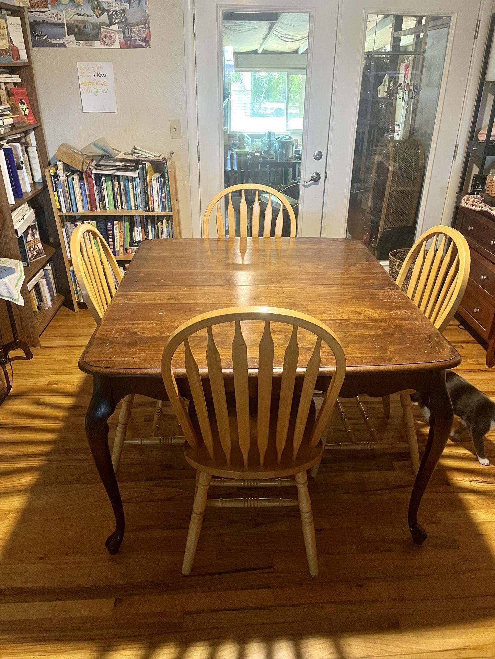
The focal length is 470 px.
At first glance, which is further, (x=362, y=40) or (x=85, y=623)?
(x=362, y=40)

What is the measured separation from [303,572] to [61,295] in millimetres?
2601

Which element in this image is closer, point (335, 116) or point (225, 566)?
point (225, 566)

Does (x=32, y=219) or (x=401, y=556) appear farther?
(x=32, y=219)

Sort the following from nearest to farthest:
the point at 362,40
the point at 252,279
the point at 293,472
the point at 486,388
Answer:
1. the point at 293,472
2. the point at 252,279
3. the point at 486,388
4. the point at 362,40

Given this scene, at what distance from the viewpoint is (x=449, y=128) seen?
3.08 metres

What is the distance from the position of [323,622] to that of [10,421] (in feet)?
5.26

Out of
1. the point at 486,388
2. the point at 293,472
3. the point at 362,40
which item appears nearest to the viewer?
the point at 293,472

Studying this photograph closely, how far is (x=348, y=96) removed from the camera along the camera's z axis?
296 centimetres

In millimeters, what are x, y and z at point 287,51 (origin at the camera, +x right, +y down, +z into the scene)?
(242, -1687, 2836)

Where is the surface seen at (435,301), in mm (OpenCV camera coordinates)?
(799, -120, 1990)

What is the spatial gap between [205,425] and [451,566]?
98 centimetres

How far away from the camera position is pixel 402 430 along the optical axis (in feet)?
7.00

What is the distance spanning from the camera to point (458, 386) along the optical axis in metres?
1.96

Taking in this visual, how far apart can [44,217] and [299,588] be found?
9.17ft

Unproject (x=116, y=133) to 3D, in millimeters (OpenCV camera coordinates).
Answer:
(-840, -1262, 3012)

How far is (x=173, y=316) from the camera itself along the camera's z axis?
59.2 inches

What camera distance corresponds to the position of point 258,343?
4.45 ft

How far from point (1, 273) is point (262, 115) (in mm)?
1864

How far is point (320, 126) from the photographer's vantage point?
3.02m

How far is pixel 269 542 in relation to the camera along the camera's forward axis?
5.30 ft

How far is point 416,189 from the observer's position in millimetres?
3264

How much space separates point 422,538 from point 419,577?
0.42ft
